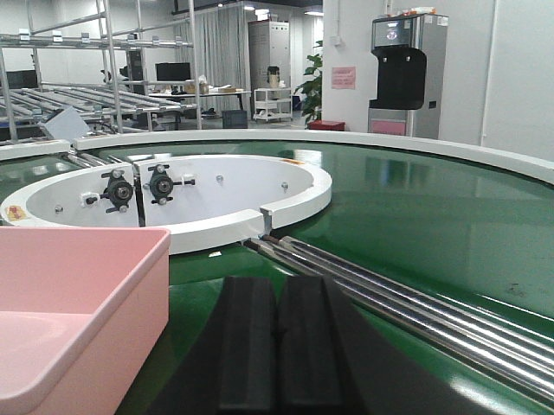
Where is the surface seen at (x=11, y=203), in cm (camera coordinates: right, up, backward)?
(-45.7, -1.9, -74.4)

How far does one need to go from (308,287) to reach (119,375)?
0.285 m

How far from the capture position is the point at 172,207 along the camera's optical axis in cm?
110.3

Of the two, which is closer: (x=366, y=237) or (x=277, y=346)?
(x=277, y=346)

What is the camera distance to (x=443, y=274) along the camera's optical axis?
0.556m

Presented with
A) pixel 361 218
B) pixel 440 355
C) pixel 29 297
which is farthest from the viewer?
pixel 361 218

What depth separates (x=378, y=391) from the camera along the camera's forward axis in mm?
70

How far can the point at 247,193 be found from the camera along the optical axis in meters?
1.111

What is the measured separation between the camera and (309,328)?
3.70 inches

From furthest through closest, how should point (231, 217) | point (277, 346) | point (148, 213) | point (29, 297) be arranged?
1. point (148, 213)
2. point (231, 217)
3. point (29, 297)
4. point (277, 346)

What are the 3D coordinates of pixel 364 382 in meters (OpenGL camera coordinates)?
(0.015, -0.032, -0.072)

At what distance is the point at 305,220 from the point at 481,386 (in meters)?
0.425

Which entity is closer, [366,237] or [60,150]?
[366,237]

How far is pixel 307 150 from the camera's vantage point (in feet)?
4.529

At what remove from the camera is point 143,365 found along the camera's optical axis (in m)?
0.398

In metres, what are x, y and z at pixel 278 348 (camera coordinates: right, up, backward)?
(0.000, -0.032, -0.088)

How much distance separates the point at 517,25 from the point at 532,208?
2.552m

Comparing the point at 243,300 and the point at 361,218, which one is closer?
the point at 243,300

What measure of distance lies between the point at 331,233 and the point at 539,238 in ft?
1.044

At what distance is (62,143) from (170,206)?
1.751ft

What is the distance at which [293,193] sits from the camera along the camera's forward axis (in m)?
1.009

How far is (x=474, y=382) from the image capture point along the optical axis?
37.2 cm

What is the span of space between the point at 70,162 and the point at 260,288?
128.8cm
